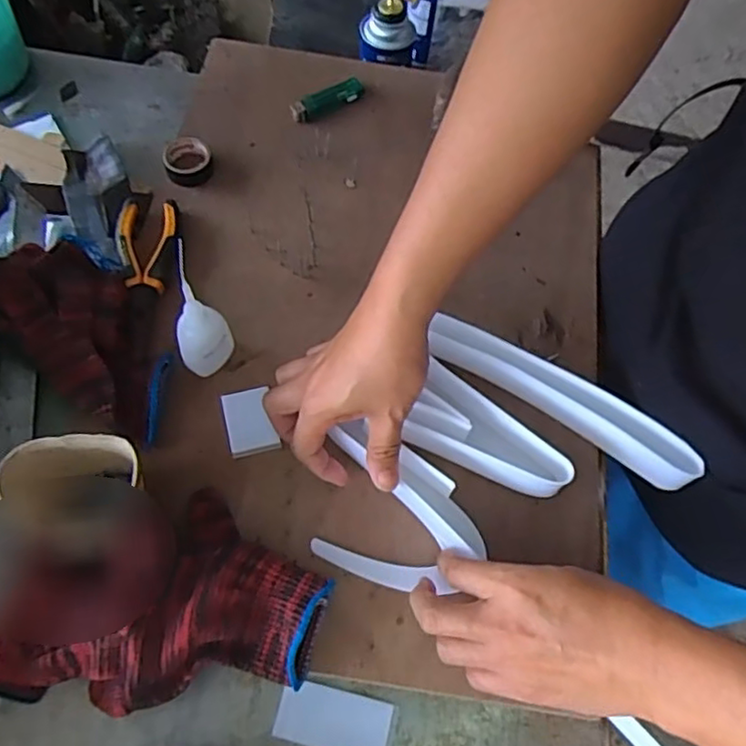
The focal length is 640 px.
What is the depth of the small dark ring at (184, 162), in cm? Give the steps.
Edges: (162, 161), (212, 161)
Actual span ~ 4.8 cm
Span in pixels = 212 - 162 = 50 px
Distance from the camera = focal length * actual span / span in pixels = 640 * 4.8 / 50 = 61.4 cm
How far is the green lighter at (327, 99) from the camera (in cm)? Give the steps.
Edges: (292, 116), (362, 84)
Actual span ~ 7.9 cm
Span in pixels = sqrt((362 - 292)**2 + (116 - 84)**2) = 77 px
Distance from the camera = focal length * actual span / span in pixels = 640 * 7.9 / 77 = 65.7 cm
